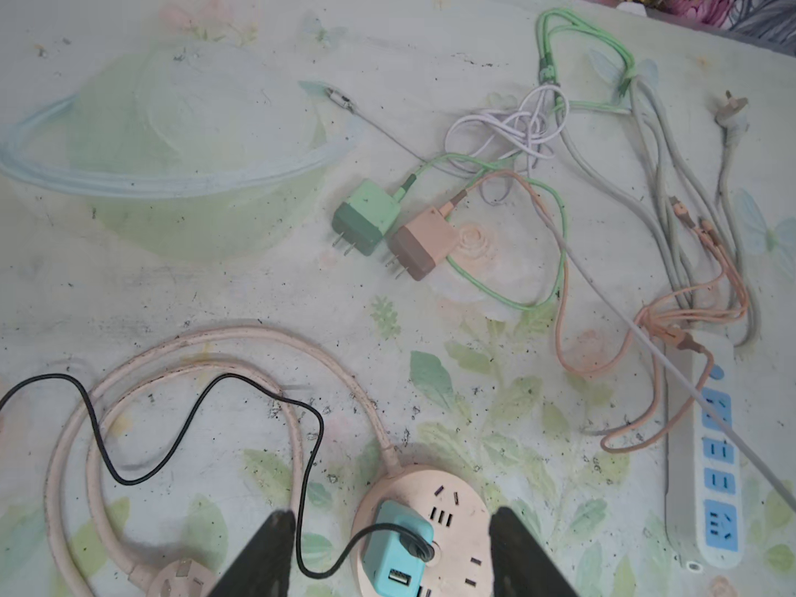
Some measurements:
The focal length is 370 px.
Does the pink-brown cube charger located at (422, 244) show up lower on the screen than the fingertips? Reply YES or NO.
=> NO.
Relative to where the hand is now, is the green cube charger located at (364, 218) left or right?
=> Left.
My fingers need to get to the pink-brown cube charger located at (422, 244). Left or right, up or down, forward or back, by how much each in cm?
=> 2.7 centimeters right, 0.3 centimeters up, 23.6 centimeters forward.
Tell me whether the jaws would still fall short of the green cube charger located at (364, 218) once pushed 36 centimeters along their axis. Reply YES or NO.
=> NO.
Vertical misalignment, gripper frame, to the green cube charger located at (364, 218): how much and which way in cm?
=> 2.2 centimeters up.
